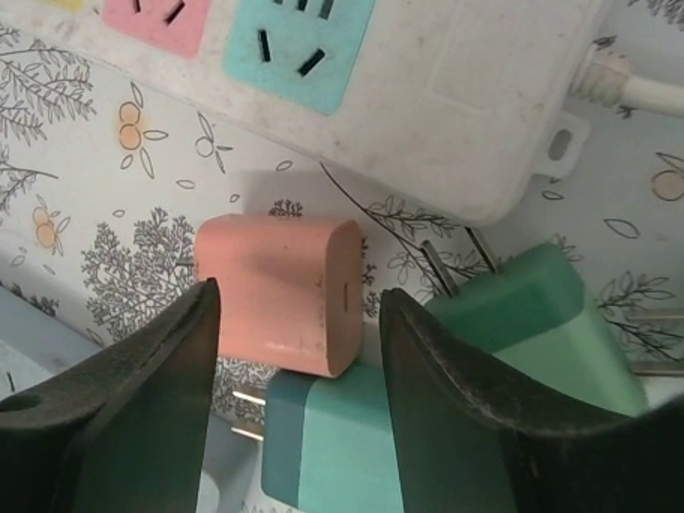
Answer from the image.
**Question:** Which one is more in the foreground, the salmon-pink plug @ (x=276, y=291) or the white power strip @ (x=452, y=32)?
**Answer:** The white power strip.

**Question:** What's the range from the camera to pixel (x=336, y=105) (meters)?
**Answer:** 0.137 metres.

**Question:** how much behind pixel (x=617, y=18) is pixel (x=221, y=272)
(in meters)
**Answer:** 0.028 metres.

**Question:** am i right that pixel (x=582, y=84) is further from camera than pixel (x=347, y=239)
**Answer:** No.

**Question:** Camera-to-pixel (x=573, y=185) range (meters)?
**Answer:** 0.151 metres.

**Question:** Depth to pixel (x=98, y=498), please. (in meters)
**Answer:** 0.064 metres.

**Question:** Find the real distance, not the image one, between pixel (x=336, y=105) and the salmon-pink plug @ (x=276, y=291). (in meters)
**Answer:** 0.052 metres.

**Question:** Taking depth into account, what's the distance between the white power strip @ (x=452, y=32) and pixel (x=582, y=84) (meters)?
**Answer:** 0.030 metres.

